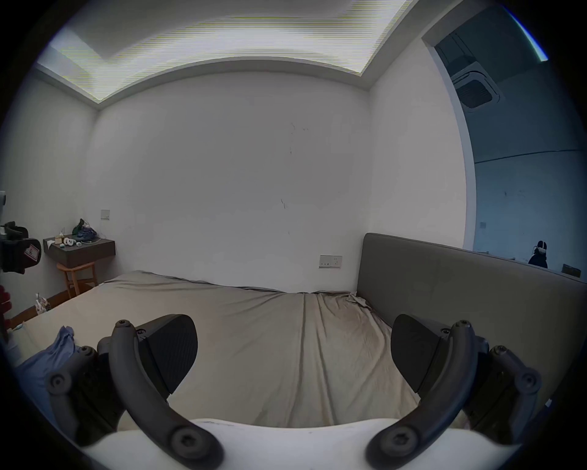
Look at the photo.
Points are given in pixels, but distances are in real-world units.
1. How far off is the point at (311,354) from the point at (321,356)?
Around 0.039 m, point to point.
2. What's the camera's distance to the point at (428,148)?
I'd say 0.669 m.
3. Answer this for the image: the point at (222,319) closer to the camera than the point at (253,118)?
Yes
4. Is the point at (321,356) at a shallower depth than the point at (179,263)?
Yes
